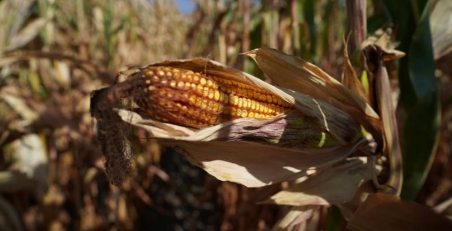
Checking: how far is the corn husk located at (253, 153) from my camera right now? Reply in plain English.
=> The corn husk located at (253, 153) lies at roughly 430 millimeters from the camera.
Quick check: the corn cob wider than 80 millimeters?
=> no
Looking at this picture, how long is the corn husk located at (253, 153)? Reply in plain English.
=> The physical length of the corn husk located at (253, 153) comes to roughly 194 millimeters.
